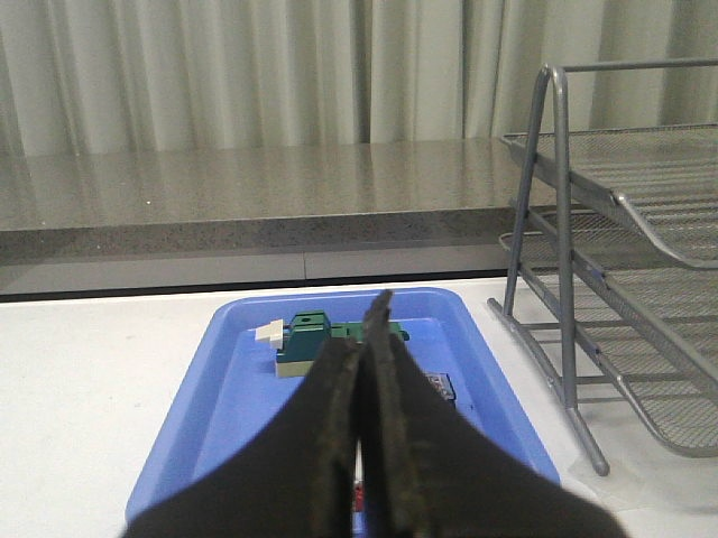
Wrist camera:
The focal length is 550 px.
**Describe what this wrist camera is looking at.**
A shallow container with a few small objects in it, including a green and cream one, sits on a white surface. A metal wire rack stands to the right, and a speckled stone-like slab and pale curtains are behind. A dark, blurry shape, probably part of the gripper, rises from the bottom of the view.

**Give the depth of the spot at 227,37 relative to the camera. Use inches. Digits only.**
45.5

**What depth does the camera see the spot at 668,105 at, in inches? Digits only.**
49.4

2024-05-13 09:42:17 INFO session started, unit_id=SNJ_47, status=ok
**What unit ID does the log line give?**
SNJ_47

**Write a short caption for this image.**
Blue tray of small parts beside a wire rack

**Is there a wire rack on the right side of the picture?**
Yes, a grey metal wire rack stands on the right.

